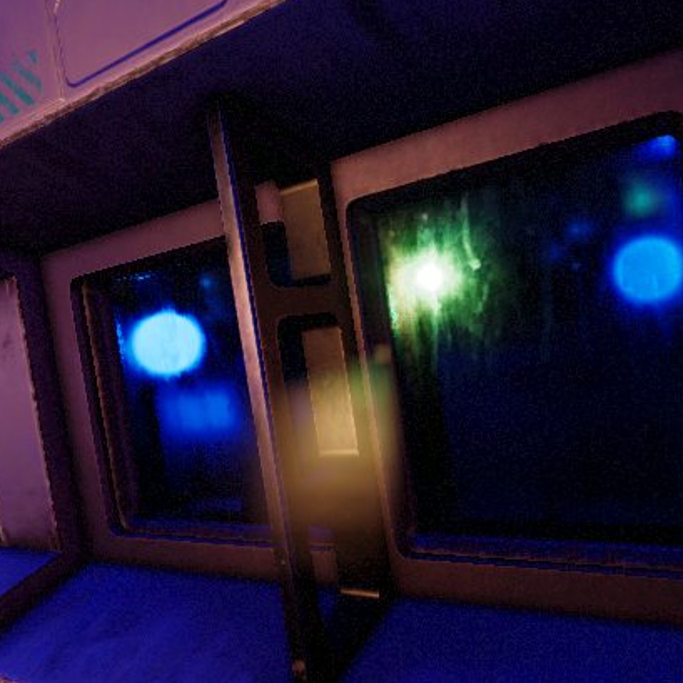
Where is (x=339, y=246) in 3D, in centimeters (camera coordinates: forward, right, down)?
(167, 0, -30)

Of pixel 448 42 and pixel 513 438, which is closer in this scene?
pixel 448 42

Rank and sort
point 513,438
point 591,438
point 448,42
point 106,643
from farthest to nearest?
point 106,643
point 513,438
point 591,438
point 448,42

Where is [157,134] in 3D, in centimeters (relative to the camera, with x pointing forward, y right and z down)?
(156, -51, -59)

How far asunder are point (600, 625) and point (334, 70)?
5.10 ft

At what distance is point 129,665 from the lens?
1.81 metres

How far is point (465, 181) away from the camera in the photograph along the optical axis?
1.55 m

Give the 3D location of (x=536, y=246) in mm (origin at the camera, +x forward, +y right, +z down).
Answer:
(1531, 584, -283)

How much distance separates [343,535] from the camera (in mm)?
1698

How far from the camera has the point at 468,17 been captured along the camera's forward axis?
110 cm

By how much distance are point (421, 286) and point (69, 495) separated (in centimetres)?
187

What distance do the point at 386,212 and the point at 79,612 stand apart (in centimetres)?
192

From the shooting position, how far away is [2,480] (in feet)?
8.63

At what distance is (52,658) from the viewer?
1.97 m

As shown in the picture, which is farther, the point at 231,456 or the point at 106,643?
the point at 231,456

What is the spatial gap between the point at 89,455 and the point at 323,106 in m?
1.86

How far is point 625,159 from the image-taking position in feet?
4.54

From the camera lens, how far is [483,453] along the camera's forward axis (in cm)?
168

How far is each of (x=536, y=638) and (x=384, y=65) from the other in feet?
4.93

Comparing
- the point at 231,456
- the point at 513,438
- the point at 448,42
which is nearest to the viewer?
the point at 448,42

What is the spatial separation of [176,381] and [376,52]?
1.65 meters

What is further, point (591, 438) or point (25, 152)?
point (25, 152)

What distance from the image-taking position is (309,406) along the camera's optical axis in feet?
6.66
